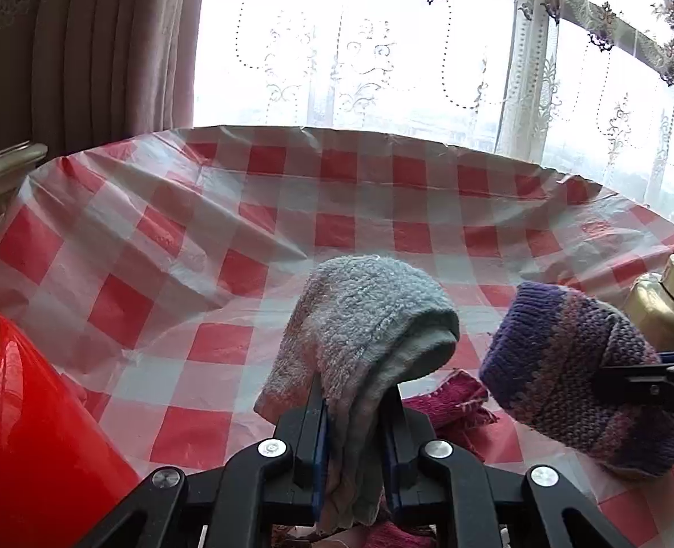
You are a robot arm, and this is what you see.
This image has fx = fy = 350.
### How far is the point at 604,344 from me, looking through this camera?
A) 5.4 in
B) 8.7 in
A) 5.4 in

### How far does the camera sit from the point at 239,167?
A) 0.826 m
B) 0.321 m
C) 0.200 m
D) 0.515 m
D) 0.515 m

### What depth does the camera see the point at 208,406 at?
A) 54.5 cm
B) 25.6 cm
B) 25.6 cm

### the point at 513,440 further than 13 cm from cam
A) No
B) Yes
B) Yes

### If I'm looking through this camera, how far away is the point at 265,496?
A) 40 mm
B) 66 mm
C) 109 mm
B) 66 mm

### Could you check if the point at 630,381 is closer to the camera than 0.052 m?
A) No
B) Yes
A) No

